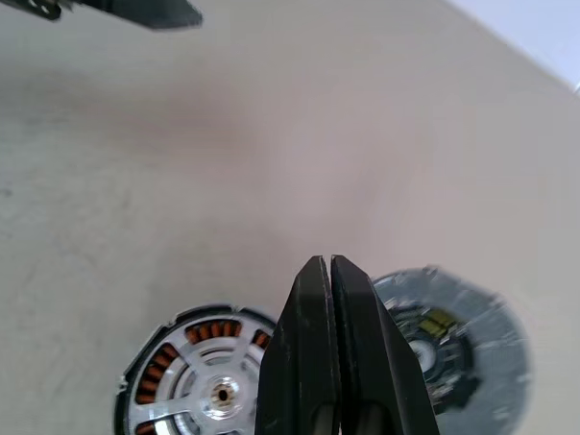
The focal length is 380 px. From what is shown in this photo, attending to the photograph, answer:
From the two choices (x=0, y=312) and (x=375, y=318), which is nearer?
(x=375, y=318)

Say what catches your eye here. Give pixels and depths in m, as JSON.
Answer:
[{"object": "spoked rotor", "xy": [210, 391], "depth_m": 0.176}]

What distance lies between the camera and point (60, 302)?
0.687 feet

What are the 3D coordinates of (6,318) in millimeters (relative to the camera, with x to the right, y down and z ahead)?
(-151, 54, 199)

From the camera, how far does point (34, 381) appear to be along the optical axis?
0.18m

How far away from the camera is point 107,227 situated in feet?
0.80

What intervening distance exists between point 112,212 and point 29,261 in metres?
0.06

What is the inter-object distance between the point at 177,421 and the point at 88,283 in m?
0.10

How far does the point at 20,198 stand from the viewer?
24.1 centimetres

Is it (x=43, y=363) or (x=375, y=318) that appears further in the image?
(x=43, y=363)

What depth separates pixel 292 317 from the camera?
76 millimetres

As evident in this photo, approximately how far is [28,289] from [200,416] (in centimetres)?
12.4

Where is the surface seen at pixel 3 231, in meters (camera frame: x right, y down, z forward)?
(-0.173, 0.009, 0.225)

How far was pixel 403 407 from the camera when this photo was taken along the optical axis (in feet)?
0.20

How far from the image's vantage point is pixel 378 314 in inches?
2.92

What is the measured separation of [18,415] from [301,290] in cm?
17.7

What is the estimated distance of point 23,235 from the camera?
22.7 cm

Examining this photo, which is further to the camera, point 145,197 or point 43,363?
point 145,197
